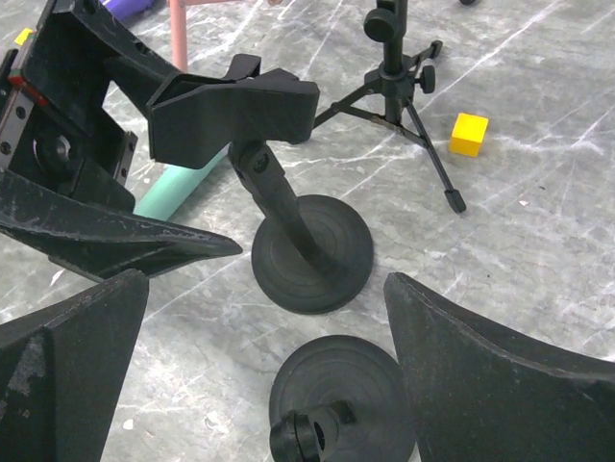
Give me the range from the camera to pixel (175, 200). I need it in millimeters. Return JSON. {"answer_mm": 407}
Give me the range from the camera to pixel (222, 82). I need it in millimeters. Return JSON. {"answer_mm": 176}
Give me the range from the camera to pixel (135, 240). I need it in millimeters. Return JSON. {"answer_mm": 197}
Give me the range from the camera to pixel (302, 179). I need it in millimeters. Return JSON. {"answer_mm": 412}
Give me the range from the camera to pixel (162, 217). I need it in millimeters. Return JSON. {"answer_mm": 406}
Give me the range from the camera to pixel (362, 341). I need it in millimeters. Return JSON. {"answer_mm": 341}
